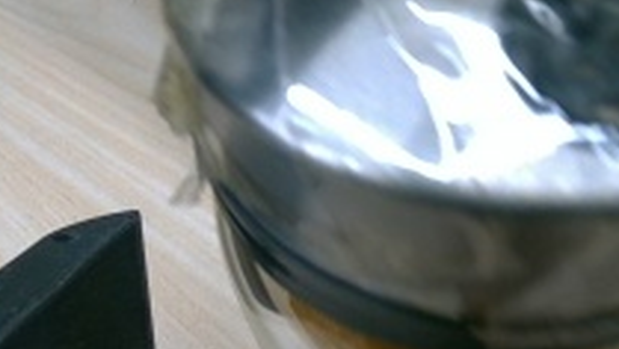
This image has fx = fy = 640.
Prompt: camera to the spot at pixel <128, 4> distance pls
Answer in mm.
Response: About 221 millimetres

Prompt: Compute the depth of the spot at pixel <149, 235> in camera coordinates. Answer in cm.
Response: About 16 centimetres

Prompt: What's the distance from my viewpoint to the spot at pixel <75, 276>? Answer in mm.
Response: About 70 millimetres

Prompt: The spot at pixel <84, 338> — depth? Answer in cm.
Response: About 7 centimetres

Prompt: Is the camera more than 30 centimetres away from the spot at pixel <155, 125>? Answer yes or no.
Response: No

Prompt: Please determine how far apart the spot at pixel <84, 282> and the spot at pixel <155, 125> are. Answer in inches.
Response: About 5 inches

